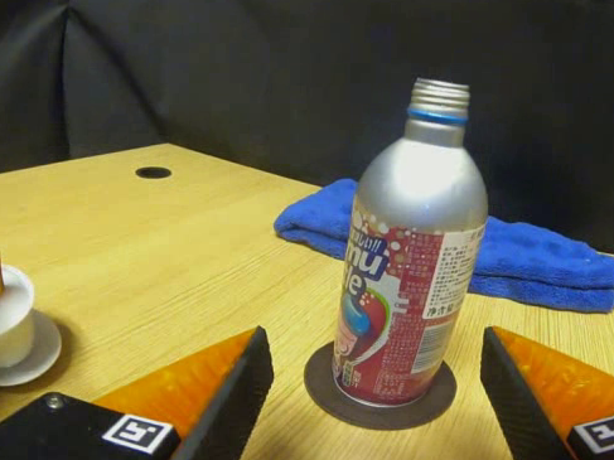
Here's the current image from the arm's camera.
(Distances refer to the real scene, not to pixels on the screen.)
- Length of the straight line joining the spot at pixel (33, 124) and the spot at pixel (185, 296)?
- About 22.9 in, straight-line.
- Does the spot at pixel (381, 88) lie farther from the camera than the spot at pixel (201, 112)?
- No
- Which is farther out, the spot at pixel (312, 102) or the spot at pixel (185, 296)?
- The spot at pixel (312, 102), it's more distant.
